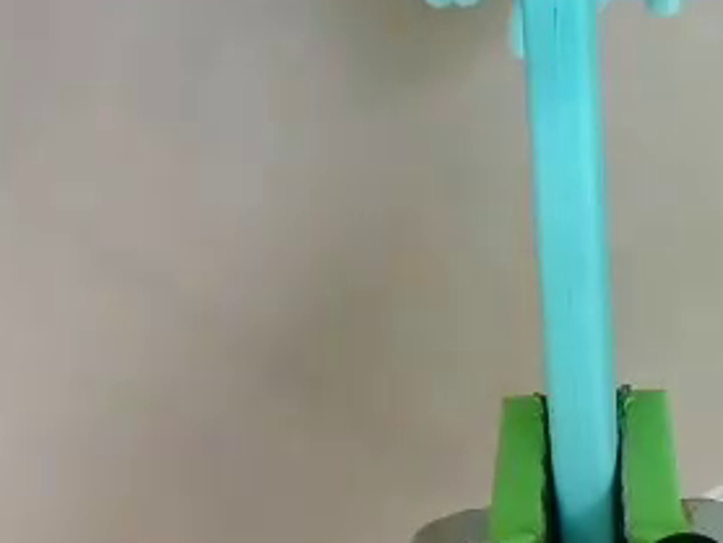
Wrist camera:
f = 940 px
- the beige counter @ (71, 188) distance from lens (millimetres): 294
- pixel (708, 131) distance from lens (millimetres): 303
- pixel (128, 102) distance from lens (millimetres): 289
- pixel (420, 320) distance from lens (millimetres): 312
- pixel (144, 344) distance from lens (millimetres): 308
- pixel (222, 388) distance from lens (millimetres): 313
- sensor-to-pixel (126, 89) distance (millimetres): 288
